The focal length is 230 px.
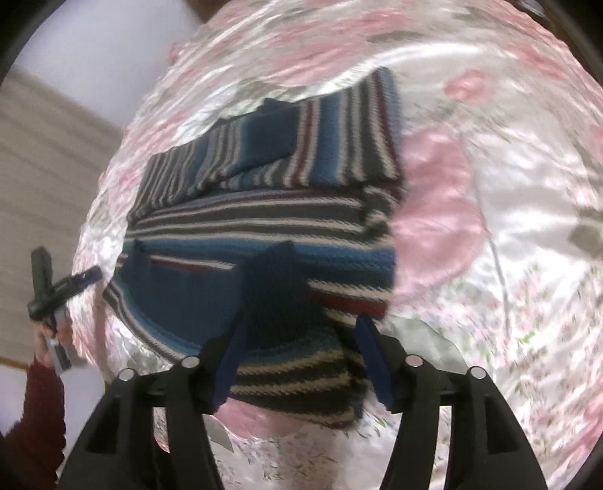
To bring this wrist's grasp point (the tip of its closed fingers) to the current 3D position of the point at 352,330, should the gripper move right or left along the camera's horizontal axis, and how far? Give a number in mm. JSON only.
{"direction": "right", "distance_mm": 37}

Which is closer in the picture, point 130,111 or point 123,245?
point 123,245

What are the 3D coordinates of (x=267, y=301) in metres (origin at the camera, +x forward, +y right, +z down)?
(0.192, -0.029, 0.038)

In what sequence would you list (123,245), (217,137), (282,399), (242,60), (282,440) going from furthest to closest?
(242,60) > (123,245) > (217,137) > (282,440) > (282,399)

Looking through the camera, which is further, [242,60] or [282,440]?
[242,60]

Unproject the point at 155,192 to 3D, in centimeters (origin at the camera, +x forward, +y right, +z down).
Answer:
(39.9, -30.6, -13.3)

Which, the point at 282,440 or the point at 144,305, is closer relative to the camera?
the point at 282,440

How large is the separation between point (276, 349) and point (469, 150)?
0.248 m

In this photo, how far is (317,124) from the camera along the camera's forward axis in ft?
0.836

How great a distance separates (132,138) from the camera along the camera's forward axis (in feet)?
2.133

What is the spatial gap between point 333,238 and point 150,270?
298 mm

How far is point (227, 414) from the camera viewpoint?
20.2 cm

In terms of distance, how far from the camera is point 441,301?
0.467ft

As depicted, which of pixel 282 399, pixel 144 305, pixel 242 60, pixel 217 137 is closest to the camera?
pixel 282 399

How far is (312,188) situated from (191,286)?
18.4 cm

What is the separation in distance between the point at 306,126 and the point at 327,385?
11.21 inches

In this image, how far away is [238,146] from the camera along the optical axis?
0.314 meters

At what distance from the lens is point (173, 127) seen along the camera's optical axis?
47.8 cm

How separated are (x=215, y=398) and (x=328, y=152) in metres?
0.233

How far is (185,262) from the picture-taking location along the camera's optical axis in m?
0.293

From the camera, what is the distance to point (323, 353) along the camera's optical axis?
6.17 inches

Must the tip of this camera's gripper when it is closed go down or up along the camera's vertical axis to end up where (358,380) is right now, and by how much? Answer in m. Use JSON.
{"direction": "down", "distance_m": 0.056}

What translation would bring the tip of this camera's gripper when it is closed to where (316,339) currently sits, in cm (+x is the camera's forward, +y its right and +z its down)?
(3.6, 1.0, 2.6)

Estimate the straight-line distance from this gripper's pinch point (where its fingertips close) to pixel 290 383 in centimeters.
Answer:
6.4

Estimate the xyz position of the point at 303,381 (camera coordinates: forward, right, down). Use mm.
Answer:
(151, 1, 91)

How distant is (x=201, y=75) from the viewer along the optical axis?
1.772ft

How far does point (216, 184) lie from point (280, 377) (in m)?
0.269
